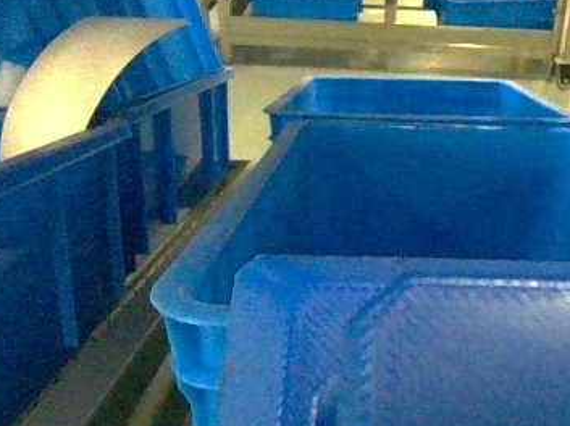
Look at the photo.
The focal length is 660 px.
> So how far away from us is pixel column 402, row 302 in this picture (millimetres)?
72
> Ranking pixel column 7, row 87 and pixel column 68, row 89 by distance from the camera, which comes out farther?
pixel column 7, row 87
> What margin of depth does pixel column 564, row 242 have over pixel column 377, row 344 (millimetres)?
537
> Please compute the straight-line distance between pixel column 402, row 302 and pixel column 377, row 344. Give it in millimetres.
6
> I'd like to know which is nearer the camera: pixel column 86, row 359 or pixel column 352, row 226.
pixel column 86, row 359
